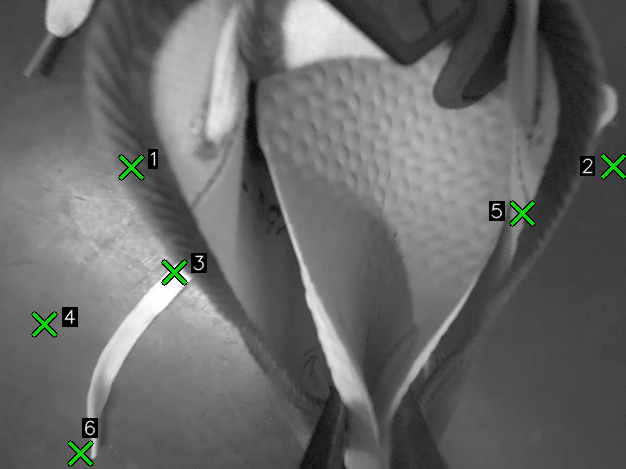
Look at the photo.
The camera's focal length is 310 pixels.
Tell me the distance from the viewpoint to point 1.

about 0.055 metres

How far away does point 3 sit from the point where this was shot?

about 0.159 metres

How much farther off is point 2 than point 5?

about 0.081 metres

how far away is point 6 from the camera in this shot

about 0.180 metres

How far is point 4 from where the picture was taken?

about 0.165 metres

